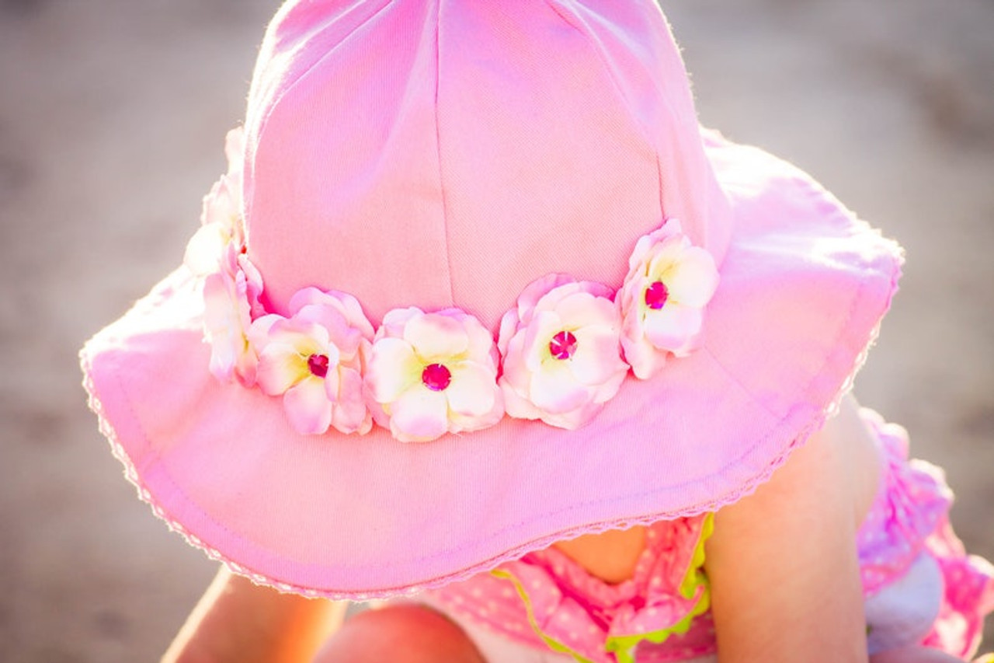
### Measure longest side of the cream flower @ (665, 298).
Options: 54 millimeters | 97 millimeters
54 millimeters

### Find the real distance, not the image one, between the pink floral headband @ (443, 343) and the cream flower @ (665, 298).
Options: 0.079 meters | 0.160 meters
0.079 meters

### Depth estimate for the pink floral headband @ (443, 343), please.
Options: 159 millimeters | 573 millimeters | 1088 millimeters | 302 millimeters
573 millimeters

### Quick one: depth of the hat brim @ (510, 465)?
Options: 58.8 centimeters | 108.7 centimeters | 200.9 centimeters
58.8 centimeters

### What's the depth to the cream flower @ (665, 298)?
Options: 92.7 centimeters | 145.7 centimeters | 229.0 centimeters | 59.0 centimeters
59.0 centimeters

